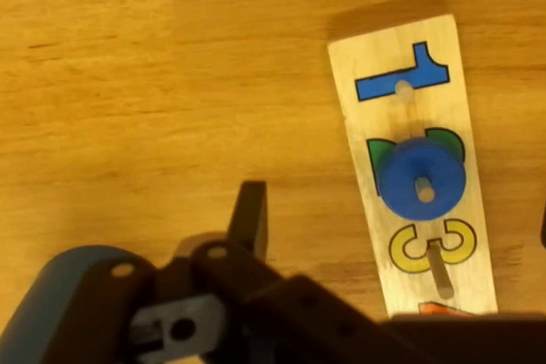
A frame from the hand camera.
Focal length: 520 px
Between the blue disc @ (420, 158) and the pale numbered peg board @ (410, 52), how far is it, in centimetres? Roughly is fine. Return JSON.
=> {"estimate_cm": 5}
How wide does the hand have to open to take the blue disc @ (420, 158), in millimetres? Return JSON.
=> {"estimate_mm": 38}
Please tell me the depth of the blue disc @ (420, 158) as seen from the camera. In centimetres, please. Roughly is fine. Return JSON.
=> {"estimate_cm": 23}
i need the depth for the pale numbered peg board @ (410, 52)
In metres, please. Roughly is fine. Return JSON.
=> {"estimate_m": 0.22}
